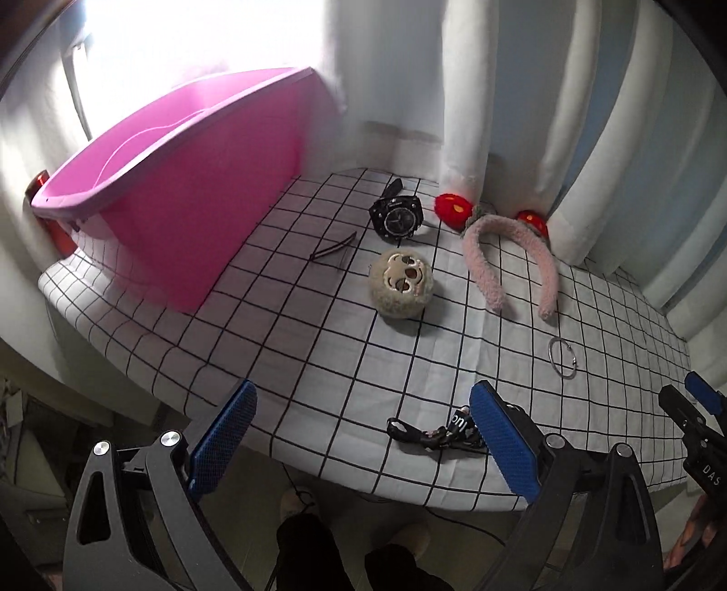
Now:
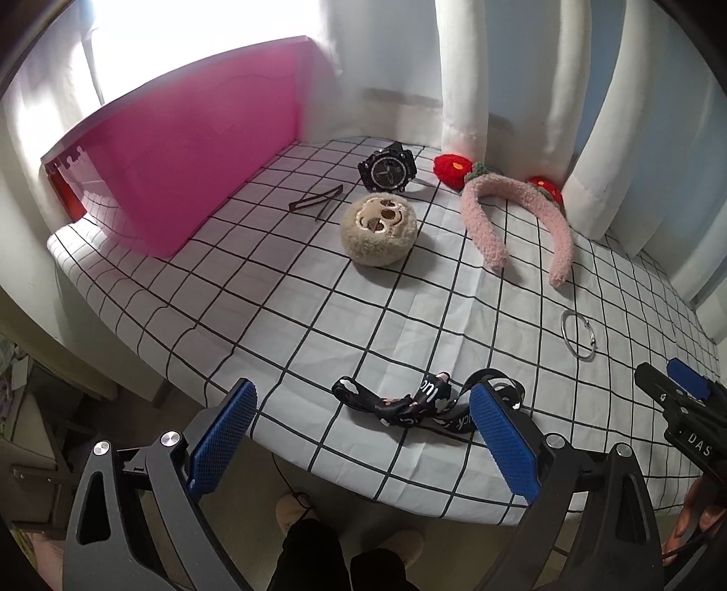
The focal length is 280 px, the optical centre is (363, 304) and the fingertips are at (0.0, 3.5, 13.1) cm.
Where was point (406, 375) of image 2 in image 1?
[436, 409]
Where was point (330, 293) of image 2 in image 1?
[365, 345]
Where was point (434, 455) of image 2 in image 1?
[463, 467]
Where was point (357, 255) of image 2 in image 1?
[387, 311]
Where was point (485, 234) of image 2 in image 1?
[488, 282]
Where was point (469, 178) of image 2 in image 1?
[470, 223]
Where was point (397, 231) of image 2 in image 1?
[420, 289]
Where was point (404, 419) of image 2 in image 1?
[442, 445]
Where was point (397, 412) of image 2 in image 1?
[438, 441]
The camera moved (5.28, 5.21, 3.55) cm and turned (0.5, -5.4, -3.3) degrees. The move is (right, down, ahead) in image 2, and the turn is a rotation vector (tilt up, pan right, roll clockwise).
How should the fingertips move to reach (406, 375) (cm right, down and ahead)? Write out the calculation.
In image 1: (436, 409)
Lens distortion: too large to triangulate
Estimated depth ≈ 19.5 cm
Right of the camera = (x - centre x) · depth / focal length = (406 - 363) · 19.5 / 280 = 3.0 cm
Down from the camera = (y - centre y) · depth / focal length = (375 - 304) · 19.5 / 280 = 4.9 cm
From the fingertips = (right, down, depth) - fingertips = (3.0, 4.9, 19.5) - (0.0, 3.5, 13.1) = (3.0, 1.4, 6.4) cm
If I closed now, would that point be between the fingertips? no
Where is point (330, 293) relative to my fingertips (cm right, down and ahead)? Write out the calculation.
In image 1: (365, 345)
Lens distortion: small
Without the rotation = (365, 345) rotated by (-0.5, 5.4, 3.3) degrees = (389, 349)
Disparity in x = 389 - 330 = 59 px
Pixels from centre = 389 - 363 = 26 px
Depth = (focal length · move right - pixels from centre · move ahead) / disparity = (280 · 5.28 - 26 · 3.55) / 59 = (1478.4 - 92.3) / 59 = 1386.1 / 59 = 23.5 cm
Right of the camera = (x - centre x) · depth / focal length = (330 - 363) · 23.5 / 280 = -2.8 cm
Down from the camera = (y - centre y) · depth / focal length = (293 - 304) · 23.5 / 280 = -0.9 cm
From the fingertips = (right, down, depth) - fingertips = (-2.8, -0.9, 23.5) - (0.0, 3.5, 13.1) = (-2.8, -4.4, 10.4) cm
If I closed now, would that point be between the fingertips? no
